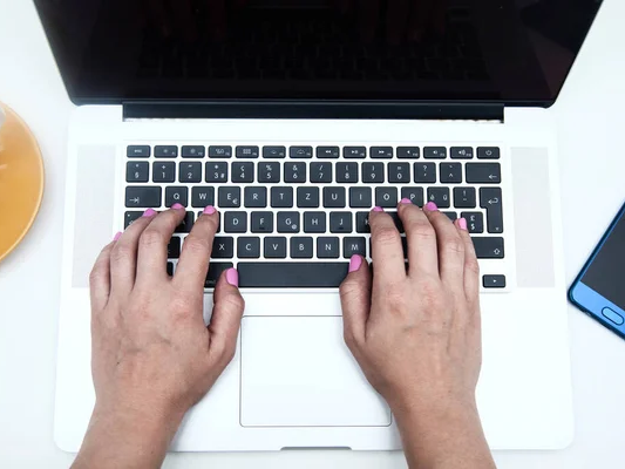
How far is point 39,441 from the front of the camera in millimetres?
633

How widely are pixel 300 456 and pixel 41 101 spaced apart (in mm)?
497

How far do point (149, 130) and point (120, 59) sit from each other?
0.08m

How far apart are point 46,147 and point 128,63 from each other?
16 centimetres

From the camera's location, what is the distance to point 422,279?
2.00ft

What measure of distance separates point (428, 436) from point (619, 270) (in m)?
0.30

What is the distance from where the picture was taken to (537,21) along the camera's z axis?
1.82ft

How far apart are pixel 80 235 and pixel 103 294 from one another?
72 millimetres

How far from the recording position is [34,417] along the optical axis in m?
0.63

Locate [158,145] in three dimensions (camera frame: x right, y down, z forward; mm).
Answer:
(-166, -96, 626)

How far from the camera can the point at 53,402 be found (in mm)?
634

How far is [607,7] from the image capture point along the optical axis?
69 cm

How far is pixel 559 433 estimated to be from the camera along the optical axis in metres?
0.62

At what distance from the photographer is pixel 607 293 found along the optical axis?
2.17 feet

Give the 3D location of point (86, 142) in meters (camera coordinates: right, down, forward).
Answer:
(-0.25, -0.10, 0.63)

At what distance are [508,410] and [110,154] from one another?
50 centimetres

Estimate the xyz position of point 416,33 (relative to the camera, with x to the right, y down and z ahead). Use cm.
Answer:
(10, -19, 55)

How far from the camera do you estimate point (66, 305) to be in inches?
24.1
